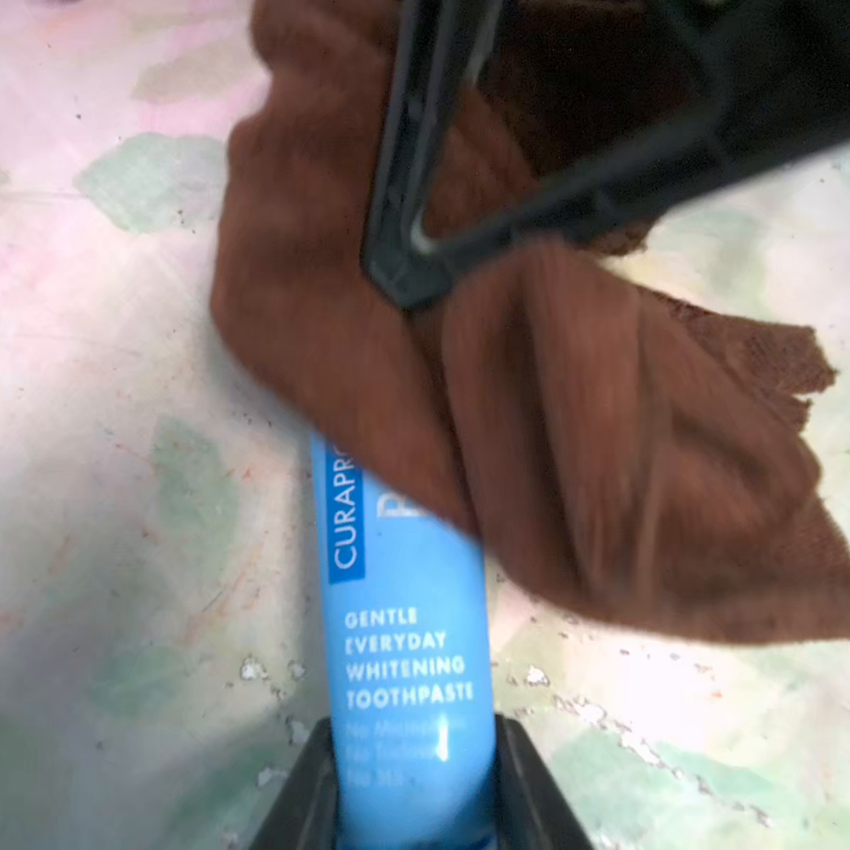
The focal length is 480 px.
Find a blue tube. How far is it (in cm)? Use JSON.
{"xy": [401, 571], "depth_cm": 8.2}
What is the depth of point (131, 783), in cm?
9.6
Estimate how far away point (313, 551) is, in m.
0.11
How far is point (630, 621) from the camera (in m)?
0.10
